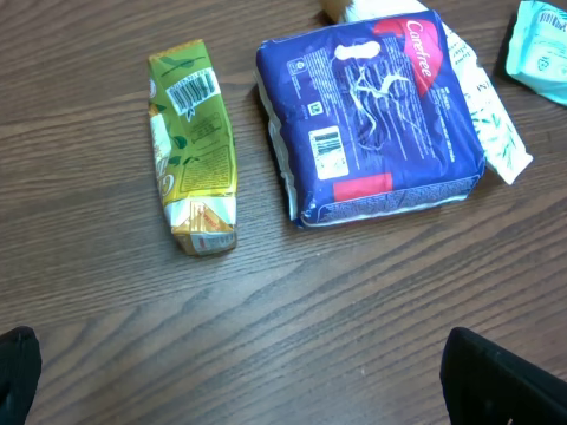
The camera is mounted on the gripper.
Input: gripper-frame offset to the teal packet at (559, 47)?
Output: right 0.273 meters, then up 0.057 meters, then forward 0.278 meters
Input: For a straight-on approach to the barcode at (197, 87), what lateral and vertical repositioning does the gripper need first?
Output: left 0.023 meters, then up 0.036 meters
Input: Is the gripper lined up with the yellow-green packet at (191, 131) to within 0.016 meters?
Output: no
